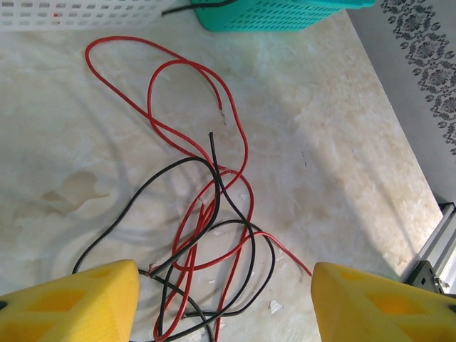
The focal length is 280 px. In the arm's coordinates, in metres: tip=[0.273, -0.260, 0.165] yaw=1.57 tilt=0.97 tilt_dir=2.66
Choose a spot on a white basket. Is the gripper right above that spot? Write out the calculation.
White basket: at (21, 14)
Where the gripper would land: (114, 277)
Offset right in the picture ≈ -0.097 m
Offset up in the picture ≈ 0.174 m
Picture right, in the arm's axes = (cos(yaw), sin(yaw)) = (cos(1.57), sin(1.57)) = (0.001, 1.000)
Picture up, in the arm's axes = (-sin(yaw), cos(yaw)) = (-1.000, 0.001)
Move = offset right × picture right + offset up × picture up = -0.097 × (0.001, 1.000) + 0.174 × (-1.000, 0.001) = (-0.174, -0.097) m
Target = tip + move = (0.273, -0.260) + (-0.174, -0.097) = (0.099, -0.357) m
Distance to move = √((-0.174)² + (-0.097)²) = 0.199 m
Lined up (within 0.02 m)? 0.199 ≥ 0.02, so no
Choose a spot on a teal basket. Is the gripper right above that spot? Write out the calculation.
Teal basket: at (244, 14)
Where the gripper would land: (114, 277)
Offset right in the picture ≈ 0.083 m
Offset up in the picture ≈ 0.265 m
Picture right, in the arm's axes = (cos(yaw), sin(yaw)) = (cos(1.57), sin(1.57)) = (0.001, 1.000)
Picture up, in the arm's axes = (-sin(yaw), cos(yaw)) = (-1.000, 0.001)
Move = offset right × picture right + offset up × picture up = 0.083 × (0.001, 1.000) + 0.265 × (-1.000, 0.001) = (-0.265, 0.083) m
Target = tip + move = (0.273, -0.260) + (-0.265, 0.083) = (0.008, -0.177) m
Distance to move = √((-0.265)² + 0.083²) = 0.278 m
Lined up (within 0.02 m)? 0.278 ≥ 0.02, so no
